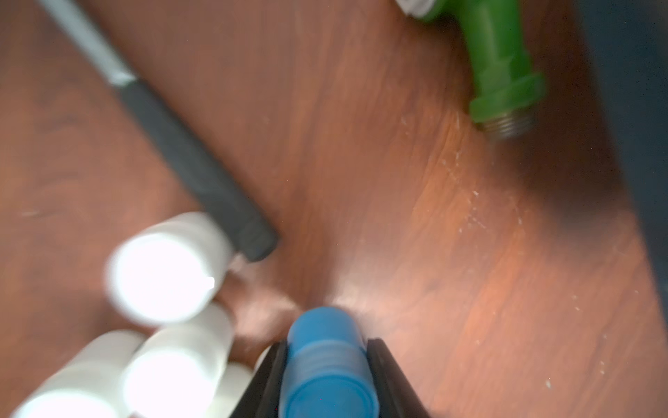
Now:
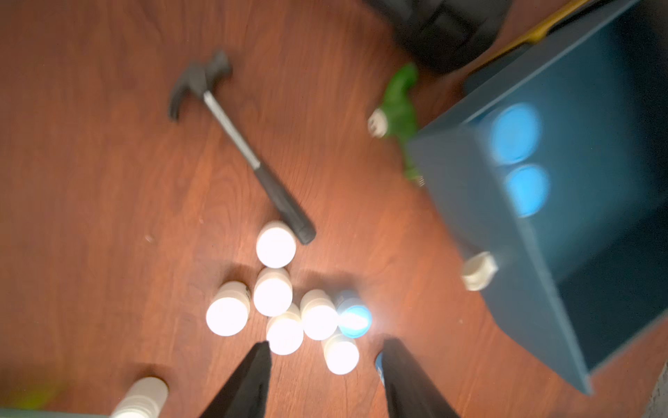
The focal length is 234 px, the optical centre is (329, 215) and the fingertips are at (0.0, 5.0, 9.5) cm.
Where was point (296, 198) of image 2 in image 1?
[237, 164]
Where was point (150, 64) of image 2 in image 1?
out of view
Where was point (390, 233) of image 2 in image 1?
[431, 234]
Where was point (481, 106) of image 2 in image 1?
out of view
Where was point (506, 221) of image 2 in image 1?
out of view
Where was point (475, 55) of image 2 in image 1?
out of view
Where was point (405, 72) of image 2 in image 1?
out of view
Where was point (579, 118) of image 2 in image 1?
out of view
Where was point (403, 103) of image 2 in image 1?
out of view
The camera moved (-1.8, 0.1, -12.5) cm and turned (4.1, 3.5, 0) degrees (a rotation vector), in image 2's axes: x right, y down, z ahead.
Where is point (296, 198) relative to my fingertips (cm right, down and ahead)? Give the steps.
Same point in image 1: (237, 164)
Lens distortion: small
Without the rotation = (237, 164) rotated by (-4.1, -3.5, 0) degrees = (221, 180)
Parallax in x = 221 - 296 = -75 px
Pixels from centre = 221 - 329 = -108 px
Depth = (focal length * move right - pixels from centre * move ahead) / parallax = (234 * (-1.8) - (-108) * (-12.5)) / (-75) = (-421.2 - 1350) / (-75) = -1771.2 / (-75) = 23.6 cm
Right of the camera = (x - centre x) * depth / focal length = (296 - 329) * 23.6 / 234 = -3.3 cm
Down from the camera = (y - centre y) * depth / focal length = (198 - 215) * 23.6 / 234 = -1.7 cm
From the fingertips = (right, down, depth) - fingertips = (-3.3, -1.7, 23.6) - (0.0, 5.0, 9.5) = (-3.3, -6.7, 14.1) cm
Is that point where the fingertips would close? no
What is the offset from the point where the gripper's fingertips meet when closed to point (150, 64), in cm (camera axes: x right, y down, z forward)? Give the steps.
Same point in image 1: out of view, so can't triangulate
Depth by eye ≈ 19.6 cm
Right of the camera ≈ -15.0 cm
Down from the camera ≈ -11.8 cm
From the fingertips = (right, down, depth) - fingertips = (-15.0, -11.8, 19.6) - (0.0, 5.0, 9.5) = (-15.0, -16.8, 10.1) cm
Is that point where the fingertips would close? no
